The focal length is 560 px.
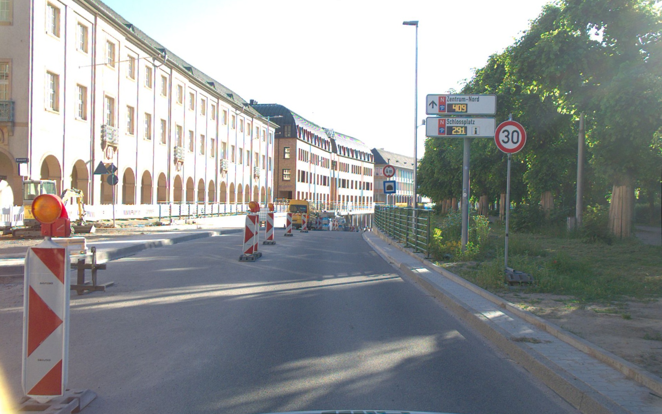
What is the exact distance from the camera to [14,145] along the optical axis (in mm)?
29088

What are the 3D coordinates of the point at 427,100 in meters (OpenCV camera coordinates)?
(2.34, -2.52, 14.24)

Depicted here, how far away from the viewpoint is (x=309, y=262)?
14.8m

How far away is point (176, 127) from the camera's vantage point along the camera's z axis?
51296mm

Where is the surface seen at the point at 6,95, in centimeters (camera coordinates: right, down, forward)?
(-1735, -541, 2928)

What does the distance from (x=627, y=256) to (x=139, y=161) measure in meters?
37.0

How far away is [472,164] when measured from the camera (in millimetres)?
32408

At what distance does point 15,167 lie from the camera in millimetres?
32579

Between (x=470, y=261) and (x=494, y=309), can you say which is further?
(x=470, y=261)

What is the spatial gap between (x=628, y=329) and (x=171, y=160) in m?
47.8

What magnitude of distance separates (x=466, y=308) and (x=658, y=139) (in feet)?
30.5

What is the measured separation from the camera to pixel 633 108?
1601cm

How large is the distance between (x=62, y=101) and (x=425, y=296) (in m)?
29.3

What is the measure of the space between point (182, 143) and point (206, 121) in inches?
312

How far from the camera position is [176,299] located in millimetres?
8667

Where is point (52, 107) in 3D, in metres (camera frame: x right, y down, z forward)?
(-16.11, -5.21, 31.63)

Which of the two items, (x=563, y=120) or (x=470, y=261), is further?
(x=563, y=120)

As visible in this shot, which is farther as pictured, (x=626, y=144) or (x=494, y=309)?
(x=626, y=144)

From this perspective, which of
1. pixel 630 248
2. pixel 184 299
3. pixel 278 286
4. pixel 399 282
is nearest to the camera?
pixel 184 299

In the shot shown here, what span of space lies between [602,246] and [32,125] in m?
27.5

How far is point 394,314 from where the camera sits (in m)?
8.01

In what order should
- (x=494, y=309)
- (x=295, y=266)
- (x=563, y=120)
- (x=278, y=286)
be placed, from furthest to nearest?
(x=563, y=120) > (x=295, y=266) > (x=278, y=286) > (x=494, y=309)

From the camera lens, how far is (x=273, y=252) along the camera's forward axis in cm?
1786
